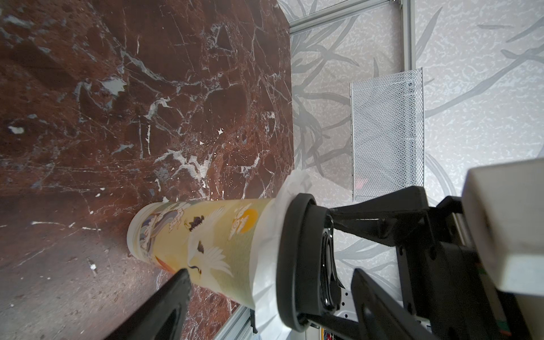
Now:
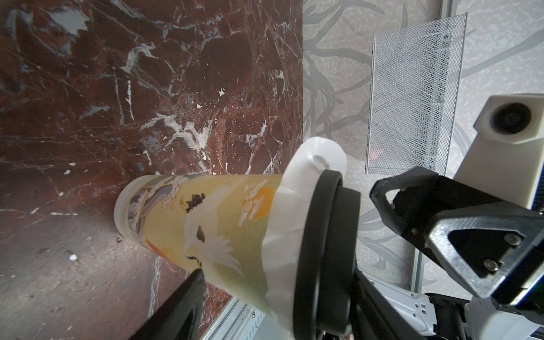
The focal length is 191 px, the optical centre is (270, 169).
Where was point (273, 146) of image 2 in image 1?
[266, 176]
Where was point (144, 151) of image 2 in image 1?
[156, 180]
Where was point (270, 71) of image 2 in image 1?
[262, 113]
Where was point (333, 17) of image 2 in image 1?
[316, 68]
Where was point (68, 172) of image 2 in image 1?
[98, 195]
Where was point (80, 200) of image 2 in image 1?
[104, 218]
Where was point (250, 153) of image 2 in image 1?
[244, 183]
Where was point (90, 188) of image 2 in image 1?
[112, 208]
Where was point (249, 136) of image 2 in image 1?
[244, 167]
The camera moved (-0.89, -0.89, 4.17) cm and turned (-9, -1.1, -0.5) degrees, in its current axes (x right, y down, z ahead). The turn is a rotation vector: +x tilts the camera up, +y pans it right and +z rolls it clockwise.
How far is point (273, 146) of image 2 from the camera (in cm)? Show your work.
Same point in image 1: (266, 176)
Lens distortion: small
Without the rotation = (266, 176) rotated by (9, 1.1, 0.5) degrees = (270, 146)
Disparity in x = 270 − 273 = -3 px, too small to triangulate
Depth by eye ≈ 44.5 cm
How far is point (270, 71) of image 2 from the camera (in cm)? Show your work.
Same point in image 1: (262, 113)
Lens distortion: small, but non-square pixels can throw off triangulation
Depth by eye ≈ 40.8 cm
